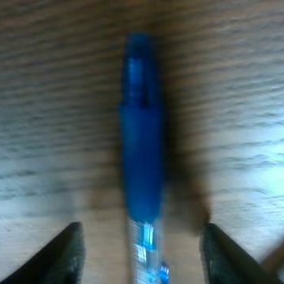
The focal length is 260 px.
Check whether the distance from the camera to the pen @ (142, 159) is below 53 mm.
No

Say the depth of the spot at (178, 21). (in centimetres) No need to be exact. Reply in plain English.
In this image, the depth of the spot at (178, 21) is roughly 6 cm.

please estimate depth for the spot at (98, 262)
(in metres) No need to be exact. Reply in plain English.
The spot at (98, 262) sits 0.12 m from the camera.

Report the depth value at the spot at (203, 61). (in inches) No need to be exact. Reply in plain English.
From where the picture was taken, the spot at (203, 61) is about 3 in away.

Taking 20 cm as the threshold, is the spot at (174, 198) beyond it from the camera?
No

